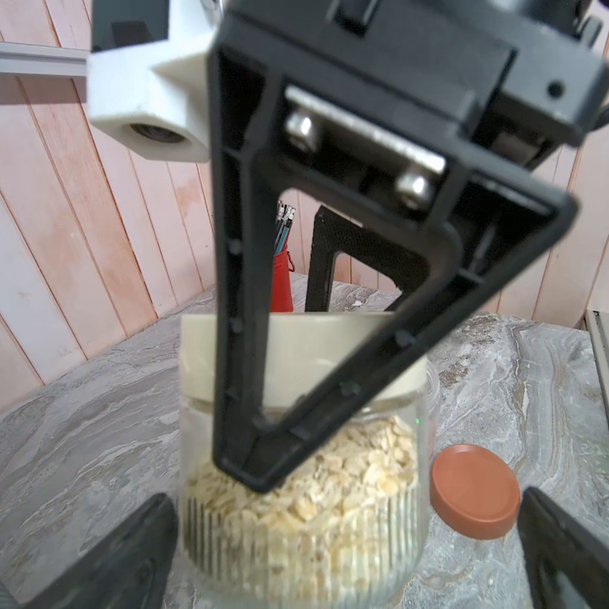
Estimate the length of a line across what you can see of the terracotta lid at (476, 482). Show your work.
Actual size ≈ 8.0 cm
Edges: (465, 534), (484, 448)
Size in pixels = √((484 − 465)² + (534 − 448)²) = 88 px
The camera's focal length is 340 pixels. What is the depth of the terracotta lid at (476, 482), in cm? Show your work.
Depth = focal length × actual size ÷ size in pixels = 340 × 8.0 ÷ 88 = 30.9 cm
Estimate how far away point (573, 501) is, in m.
0.328
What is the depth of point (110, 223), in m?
0.551
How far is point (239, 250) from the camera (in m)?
0.068
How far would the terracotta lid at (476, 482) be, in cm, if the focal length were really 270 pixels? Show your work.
Depth = focal length × actual size ÷ size in pixels = 270 × 8.0 ÷ 88 = 24.5 cm
